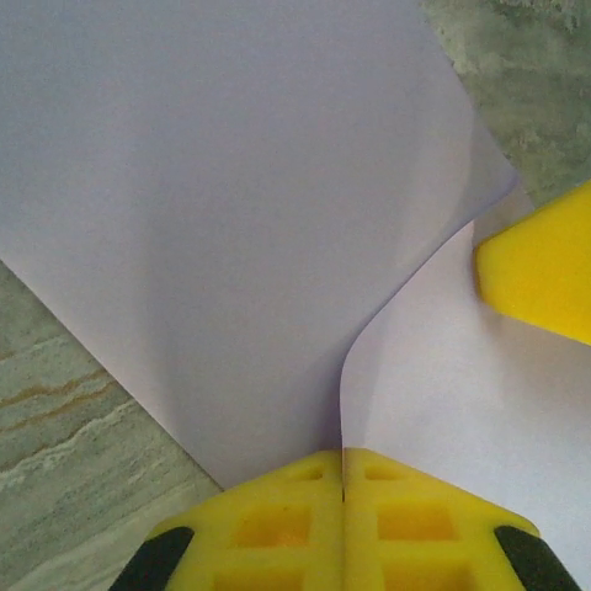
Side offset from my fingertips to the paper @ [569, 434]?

That's 2.4 inches to the right.

